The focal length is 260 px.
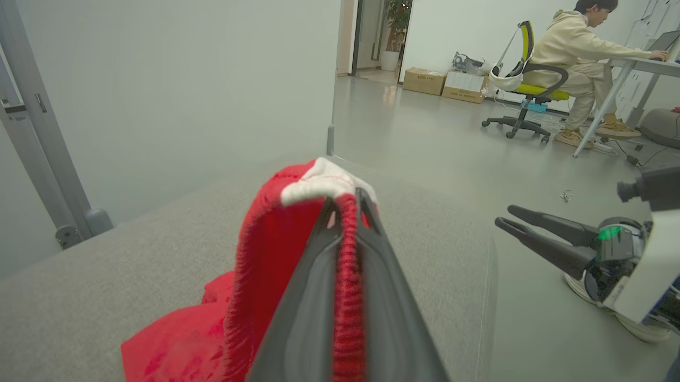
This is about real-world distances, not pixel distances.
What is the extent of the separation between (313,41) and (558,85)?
2.212m

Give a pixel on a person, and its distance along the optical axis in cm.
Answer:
(576,48), 189.5 cm

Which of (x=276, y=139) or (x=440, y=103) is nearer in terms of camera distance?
(x=276, y=139)

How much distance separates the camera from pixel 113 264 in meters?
0.296

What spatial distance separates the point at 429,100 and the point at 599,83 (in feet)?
5.563

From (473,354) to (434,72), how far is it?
151.64 inches

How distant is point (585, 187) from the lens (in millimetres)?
1610

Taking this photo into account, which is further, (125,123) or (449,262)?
(125,123)

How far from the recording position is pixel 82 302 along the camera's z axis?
247 millimetres

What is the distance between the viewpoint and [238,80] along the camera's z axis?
799 millimetres

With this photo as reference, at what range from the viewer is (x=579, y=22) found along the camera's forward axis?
1.837 meters

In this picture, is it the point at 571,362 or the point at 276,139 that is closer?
the point at 571,362

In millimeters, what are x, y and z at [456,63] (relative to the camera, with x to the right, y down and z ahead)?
(1598, -1634, 3522)

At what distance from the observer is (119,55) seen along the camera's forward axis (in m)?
0.527

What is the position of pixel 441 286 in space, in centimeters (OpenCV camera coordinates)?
(13.5, 13.9, 34.0)

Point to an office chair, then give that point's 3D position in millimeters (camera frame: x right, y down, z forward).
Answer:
(524, 88), at (1615, -816, 2218)

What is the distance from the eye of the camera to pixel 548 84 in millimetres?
2137

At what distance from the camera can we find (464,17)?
327.5 centimetres

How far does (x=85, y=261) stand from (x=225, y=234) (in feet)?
0.529
